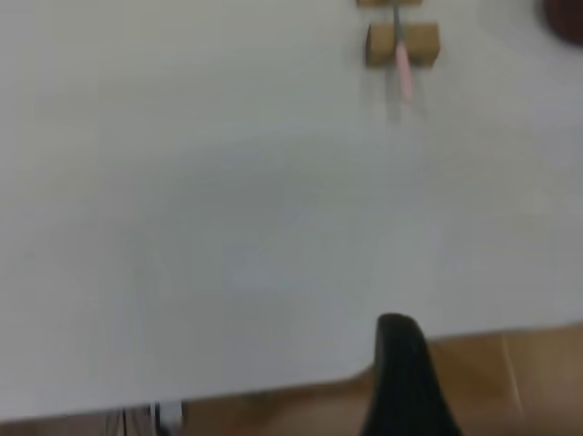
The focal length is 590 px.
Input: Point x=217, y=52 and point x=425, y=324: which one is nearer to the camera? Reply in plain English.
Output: Point x=425, y=324 is the nearer one.
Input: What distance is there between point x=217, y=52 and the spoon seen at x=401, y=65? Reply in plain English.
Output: approx 171 mm
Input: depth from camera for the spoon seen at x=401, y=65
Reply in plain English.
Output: The spoon seen at x=401, y=65 sits about 517 mm away.
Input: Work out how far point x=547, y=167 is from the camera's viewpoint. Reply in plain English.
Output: Looks like 518 mm.
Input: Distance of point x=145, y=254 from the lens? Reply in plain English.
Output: Looks like 488 mm.
